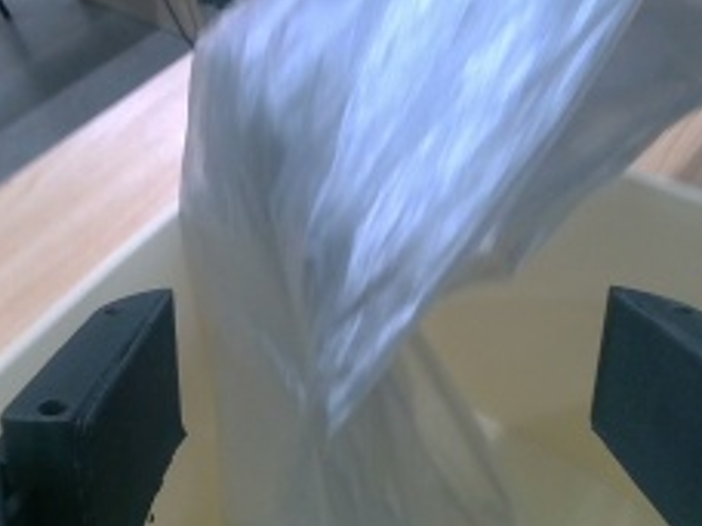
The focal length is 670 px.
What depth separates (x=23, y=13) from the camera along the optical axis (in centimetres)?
194.7

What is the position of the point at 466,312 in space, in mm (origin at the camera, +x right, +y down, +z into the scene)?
(41, 18, 239)

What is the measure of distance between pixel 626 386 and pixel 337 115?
6.0 cm

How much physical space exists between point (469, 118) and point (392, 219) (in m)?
0.019

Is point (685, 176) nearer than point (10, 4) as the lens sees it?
Yes

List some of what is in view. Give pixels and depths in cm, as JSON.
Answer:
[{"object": "bag", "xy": [435, 124], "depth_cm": 10.1}]

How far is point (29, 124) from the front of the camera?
61.34 inches

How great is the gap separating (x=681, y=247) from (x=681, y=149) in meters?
0.240

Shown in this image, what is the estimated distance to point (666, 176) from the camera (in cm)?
35.9

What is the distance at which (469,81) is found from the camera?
10.2 centimetres

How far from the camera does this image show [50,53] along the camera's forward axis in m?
1.762

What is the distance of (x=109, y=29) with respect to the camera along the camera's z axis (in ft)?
5.930

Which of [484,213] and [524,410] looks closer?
[484,213]

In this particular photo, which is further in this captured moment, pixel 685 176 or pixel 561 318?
pixel 685 176

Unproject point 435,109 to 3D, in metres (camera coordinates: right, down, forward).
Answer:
(0.013, -0.023, 0.102)

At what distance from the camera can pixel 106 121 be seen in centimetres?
46.6

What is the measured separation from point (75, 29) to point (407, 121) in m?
1.994

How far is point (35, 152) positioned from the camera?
1480 millimetres
